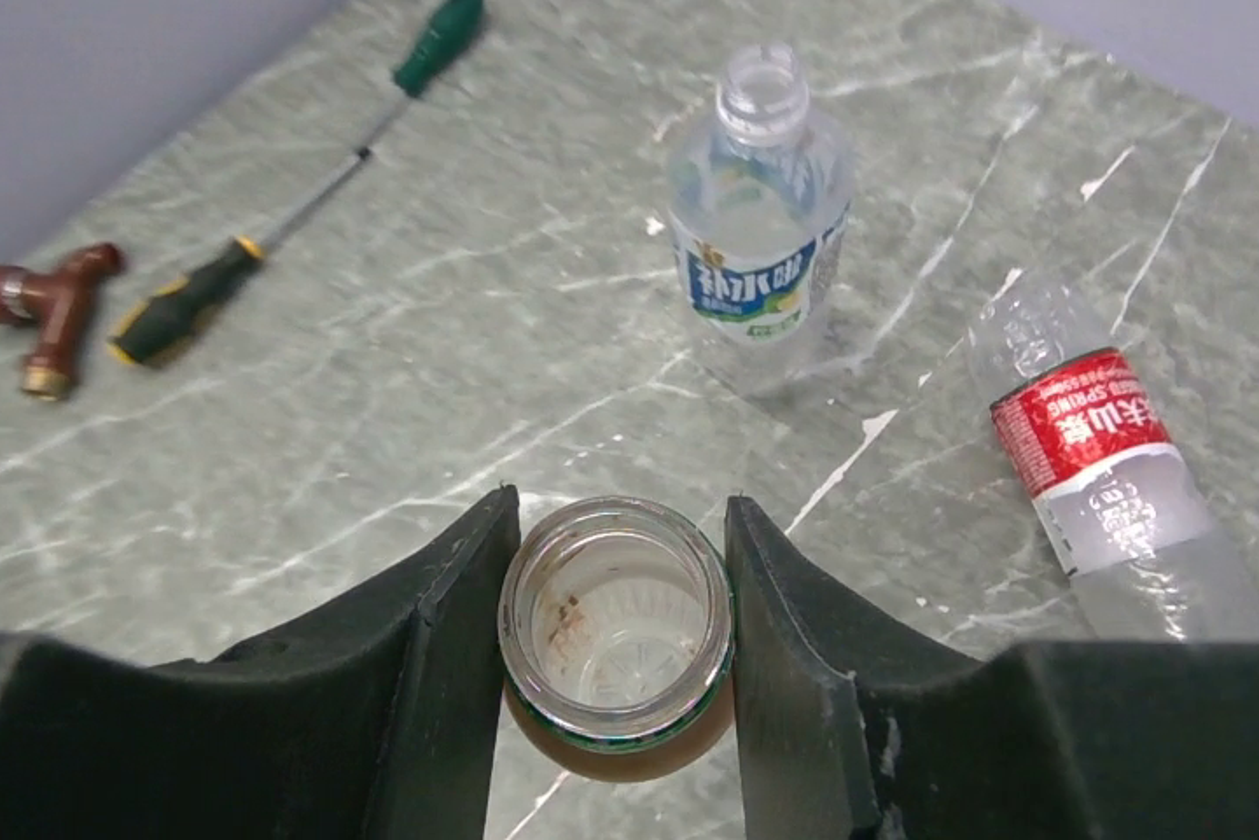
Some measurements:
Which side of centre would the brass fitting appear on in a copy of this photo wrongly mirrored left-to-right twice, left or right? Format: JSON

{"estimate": "left"}

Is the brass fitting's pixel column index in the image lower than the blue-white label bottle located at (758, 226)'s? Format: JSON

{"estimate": "yes"}

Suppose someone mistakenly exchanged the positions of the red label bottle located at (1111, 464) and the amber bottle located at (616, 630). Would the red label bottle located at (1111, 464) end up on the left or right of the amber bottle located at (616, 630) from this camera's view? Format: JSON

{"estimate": "left"}

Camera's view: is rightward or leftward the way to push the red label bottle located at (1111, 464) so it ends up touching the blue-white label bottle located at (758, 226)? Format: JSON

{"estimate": "leftward"}

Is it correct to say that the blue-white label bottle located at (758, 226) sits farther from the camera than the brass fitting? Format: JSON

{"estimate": "no"}

